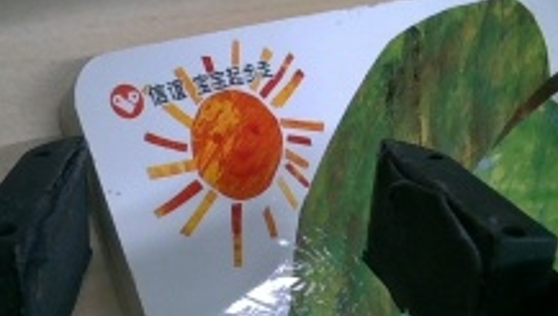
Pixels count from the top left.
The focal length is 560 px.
camera-to-point (x=119, y=294) distance - 4.1 inches
closest between point (x=531, y=271) and point (x=556, y=214) - Point (x=531, y=271)
point (x=258, y=240) camera distance - 3.9 inches
distance between point (x=268, y=314) and point (x=556, y=214) - 4.4 inches
